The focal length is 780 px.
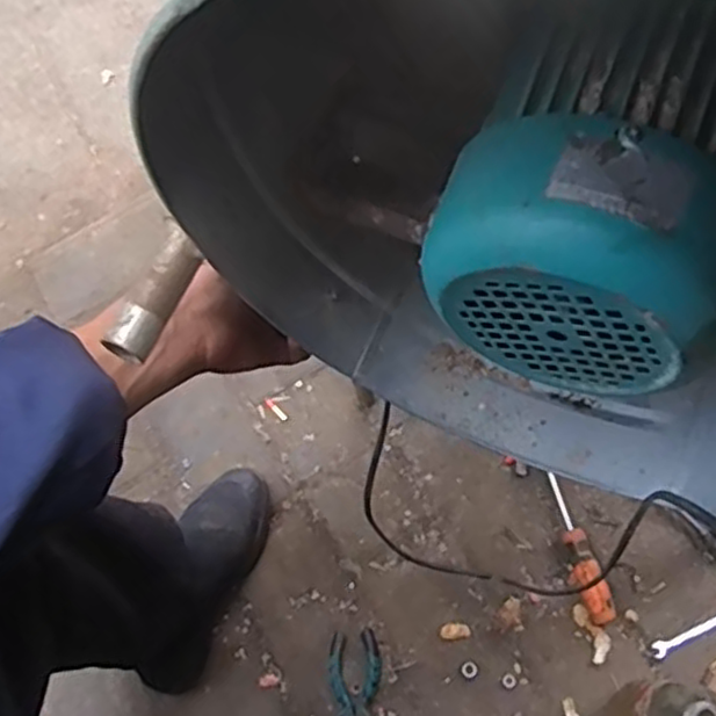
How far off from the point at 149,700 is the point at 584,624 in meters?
0.509

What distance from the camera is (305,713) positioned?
853 millimetres

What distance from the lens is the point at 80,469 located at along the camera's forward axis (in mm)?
429

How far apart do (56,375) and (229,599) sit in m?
0.547

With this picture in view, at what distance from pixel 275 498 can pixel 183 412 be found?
0.545 ft

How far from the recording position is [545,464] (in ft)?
1.700

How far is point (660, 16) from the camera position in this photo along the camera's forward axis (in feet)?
1.053

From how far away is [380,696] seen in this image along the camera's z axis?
2.798ft

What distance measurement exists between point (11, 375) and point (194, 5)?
255 millimetres

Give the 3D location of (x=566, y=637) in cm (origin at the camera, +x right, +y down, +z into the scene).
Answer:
(23.8, 32.0, 85.9)

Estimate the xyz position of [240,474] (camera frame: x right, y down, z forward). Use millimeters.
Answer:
(-138, 140, 928)

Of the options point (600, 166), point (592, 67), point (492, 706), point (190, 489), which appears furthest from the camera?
point (190, 489)

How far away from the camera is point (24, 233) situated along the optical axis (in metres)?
1.426

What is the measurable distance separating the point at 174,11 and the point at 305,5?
0.215 metres

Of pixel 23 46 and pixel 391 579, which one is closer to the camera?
pixel 391 579

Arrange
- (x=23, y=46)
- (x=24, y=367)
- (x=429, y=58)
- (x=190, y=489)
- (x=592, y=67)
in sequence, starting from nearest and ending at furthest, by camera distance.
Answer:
(x=592, y=67), (x=24, y=367), (x=429, y=58), (x=190, y=489), (x=23, y=46)

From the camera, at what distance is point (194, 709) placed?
2.865 feet

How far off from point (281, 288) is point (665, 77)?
0.242 m

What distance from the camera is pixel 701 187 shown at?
295 mm

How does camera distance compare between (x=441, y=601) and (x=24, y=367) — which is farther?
(x=441, y=601)

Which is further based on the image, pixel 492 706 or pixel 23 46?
pixel 23 46

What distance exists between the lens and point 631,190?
0.946 ft

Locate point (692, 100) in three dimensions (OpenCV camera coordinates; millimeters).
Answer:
(131, -100, 312)
